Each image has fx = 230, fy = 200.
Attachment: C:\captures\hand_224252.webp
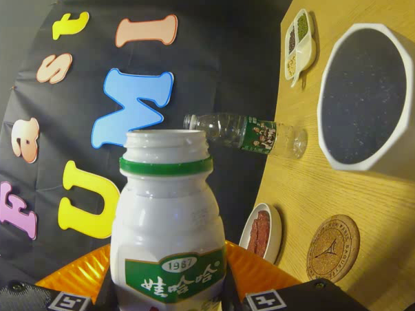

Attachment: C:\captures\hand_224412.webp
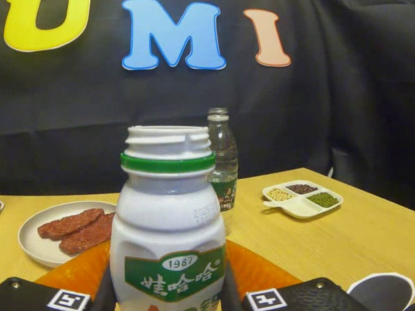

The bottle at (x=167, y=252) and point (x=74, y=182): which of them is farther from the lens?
I'd go with point (x=74, y=182).

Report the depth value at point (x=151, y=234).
8.3cm, roughly.

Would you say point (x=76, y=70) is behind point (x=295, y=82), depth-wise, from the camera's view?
no

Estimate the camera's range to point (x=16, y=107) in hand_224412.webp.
Depth: 41.7cm.

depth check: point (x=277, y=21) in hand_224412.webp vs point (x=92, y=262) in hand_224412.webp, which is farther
I think point (x=277, y=21) in hand_224412.webp.

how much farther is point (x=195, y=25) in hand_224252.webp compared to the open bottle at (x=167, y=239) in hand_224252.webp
I'd say 67.7cm.

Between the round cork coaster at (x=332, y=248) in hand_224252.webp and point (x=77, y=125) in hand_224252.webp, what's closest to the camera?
It looks like the round cork coaster at (x=332, y=248) in hand_224252.webp is nearer.

